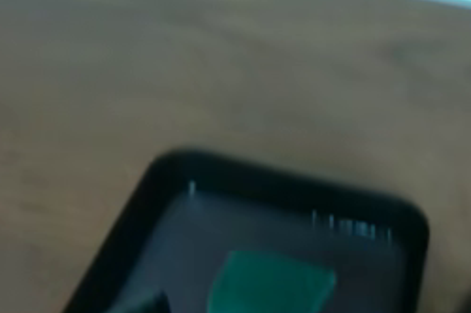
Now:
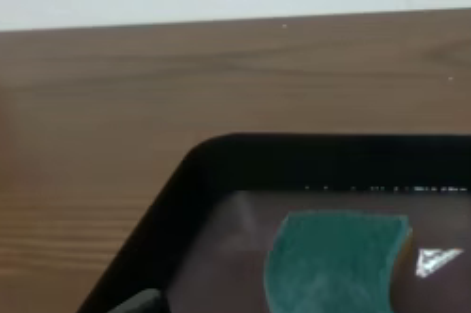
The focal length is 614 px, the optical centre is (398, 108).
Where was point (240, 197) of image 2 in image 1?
[194, 191]
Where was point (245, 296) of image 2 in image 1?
[188, 308]
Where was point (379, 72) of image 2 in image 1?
[337, 63]
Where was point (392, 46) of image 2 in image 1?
[354, 30]
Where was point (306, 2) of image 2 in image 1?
out of view
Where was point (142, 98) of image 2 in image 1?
[101, 41]
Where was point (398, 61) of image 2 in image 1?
[357, 52]
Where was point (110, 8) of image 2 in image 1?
out of view
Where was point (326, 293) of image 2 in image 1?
out of view
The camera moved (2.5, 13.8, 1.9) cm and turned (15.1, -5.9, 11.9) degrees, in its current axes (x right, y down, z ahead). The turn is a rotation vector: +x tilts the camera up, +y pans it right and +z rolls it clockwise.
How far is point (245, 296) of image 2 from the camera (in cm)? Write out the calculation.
Match in image 1: (188, 308)
Lens distortion: small
With the camera's turn undone = (188, 308) rotated by (-15.1, 5.9, -11.9) degrees = (300, 538)
Parallax in y = 538 - 296 = 242 px
Pixels from centre = 538 - 108 = 430 px
Depth = (focal length · move down - pixels from centre · move ahead) / parallax = (614 · 13.8 - 430 · 1.9) / 242 = (8473.2 - 817) / 242 = 7656.2 / 242 = 31.6 cm
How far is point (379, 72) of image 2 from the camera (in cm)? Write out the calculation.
Match in image 1: (337, 63)
Lens distortion: small
With the camera's turn undone = (337, 63) rotated by (-15.1, 5.9, -11.9) degrees = (409, 232)
Parallax in y = 232 - 72 = 160 px
Pixels from centre = 232 - 108 = 124 px
Depth = (focal length · move down - pixels from centre · move ahead) / parallax = (614 · 13.8 - 124 · 1.9) / 160 = (8473.2 - 235.6) / 160 = 8237.6 / 160 = 51.5 cm
